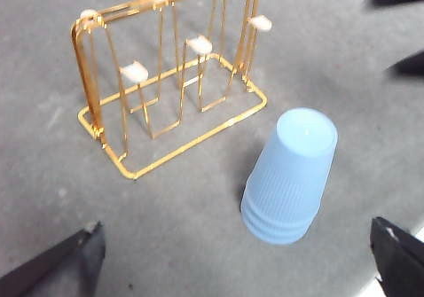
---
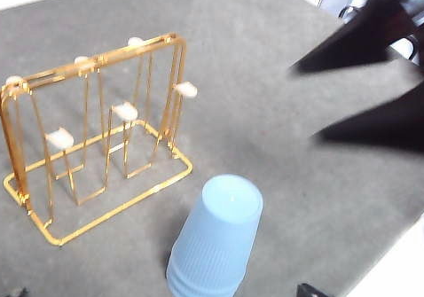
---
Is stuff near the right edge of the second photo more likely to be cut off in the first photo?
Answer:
yes
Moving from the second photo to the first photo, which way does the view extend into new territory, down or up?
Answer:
down
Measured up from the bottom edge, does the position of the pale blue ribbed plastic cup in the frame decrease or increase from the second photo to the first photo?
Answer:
increase
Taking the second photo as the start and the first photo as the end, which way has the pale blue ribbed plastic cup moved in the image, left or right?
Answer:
right
